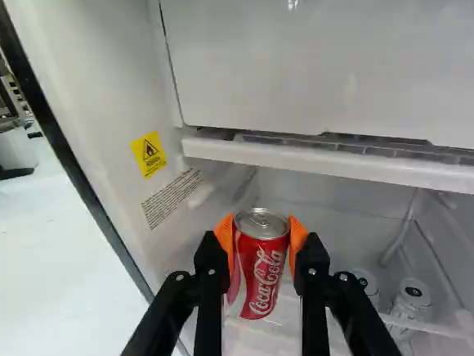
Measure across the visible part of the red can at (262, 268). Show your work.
Real span ≈ 10.5 cm
Endpoints: (261, 208), (263, 316)
Span in the image = sqrt((263 - 261)^2 + (316 - 208)^2) = 108 px
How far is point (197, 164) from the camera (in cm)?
23.6
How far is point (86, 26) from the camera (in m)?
0.11
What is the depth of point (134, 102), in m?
0.14
